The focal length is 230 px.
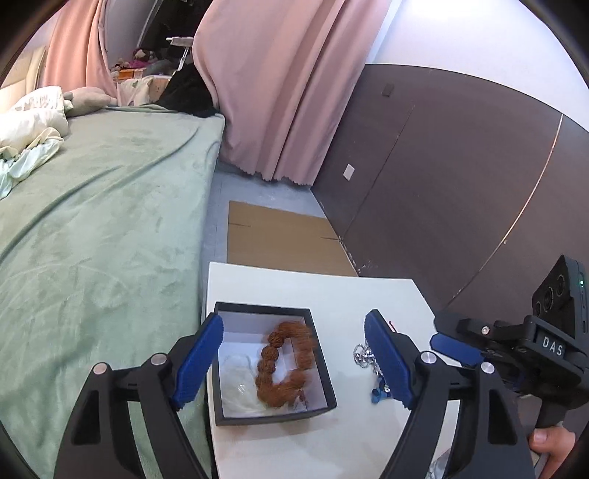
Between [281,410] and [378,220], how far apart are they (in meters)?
1.06

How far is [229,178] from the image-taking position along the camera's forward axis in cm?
153.5

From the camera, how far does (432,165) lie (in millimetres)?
782

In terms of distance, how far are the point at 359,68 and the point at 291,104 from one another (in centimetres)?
59.6

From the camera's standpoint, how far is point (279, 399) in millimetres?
181

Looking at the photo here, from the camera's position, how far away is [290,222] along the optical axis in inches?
53.53

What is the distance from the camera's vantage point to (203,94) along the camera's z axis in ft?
3.32

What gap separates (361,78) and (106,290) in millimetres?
1839

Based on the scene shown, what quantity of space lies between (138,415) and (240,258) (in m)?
0.87

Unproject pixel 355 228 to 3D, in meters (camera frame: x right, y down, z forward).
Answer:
(0.349, -0.137, 1.256)

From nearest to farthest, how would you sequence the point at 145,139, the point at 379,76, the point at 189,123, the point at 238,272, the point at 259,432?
the point at 259,432
the point at 238,272
the point at 145,139
the point at 189,123
the point at 379,76

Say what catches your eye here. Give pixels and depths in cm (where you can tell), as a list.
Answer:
- brown bead bracelet (283,364)
- green blanket (92,240)
- pale gauze pouch (235,390): 18.4 cm
- white table (316,290): 35.7 cm
- black box (313,407)
- dark panelled wall (459,184): 66.1 cm

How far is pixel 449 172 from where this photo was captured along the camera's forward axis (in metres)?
0.71

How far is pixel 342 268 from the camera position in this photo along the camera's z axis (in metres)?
1.19

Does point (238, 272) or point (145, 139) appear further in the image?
point (145, 139)

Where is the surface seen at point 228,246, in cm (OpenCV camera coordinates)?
(-30.5, -3.0, 101.9)

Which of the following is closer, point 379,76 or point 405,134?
point 405,134

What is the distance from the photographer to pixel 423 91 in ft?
2.54
